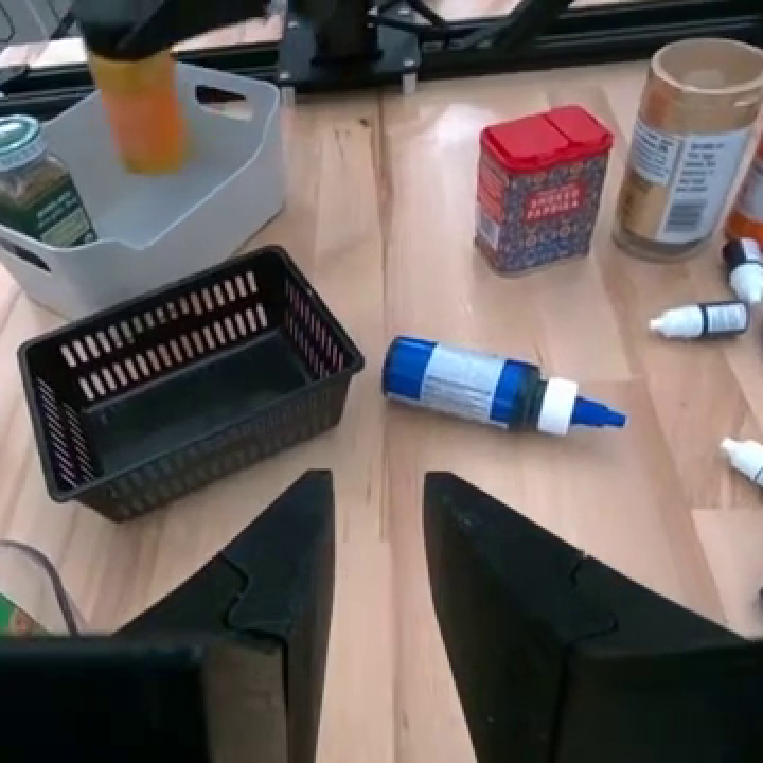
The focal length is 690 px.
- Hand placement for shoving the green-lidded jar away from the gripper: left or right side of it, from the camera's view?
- right
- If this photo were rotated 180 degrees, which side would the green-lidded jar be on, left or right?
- right
